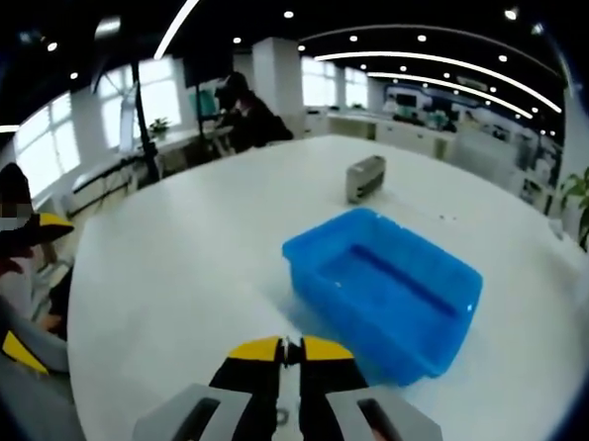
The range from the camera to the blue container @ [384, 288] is 0.2 m.
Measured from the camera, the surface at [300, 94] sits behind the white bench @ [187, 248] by 3.2 m.
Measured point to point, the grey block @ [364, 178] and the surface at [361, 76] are 6.5 m apart.
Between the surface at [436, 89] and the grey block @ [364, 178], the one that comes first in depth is the grey block @ [364, 178].
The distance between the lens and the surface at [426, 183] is 0.5 m.
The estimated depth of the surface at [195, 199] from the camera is 0.4 m.
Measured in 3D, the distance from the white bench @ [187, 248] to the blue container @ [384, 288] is 0.3 m.
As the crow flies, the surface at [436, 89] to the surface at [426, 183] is 5.4 m.
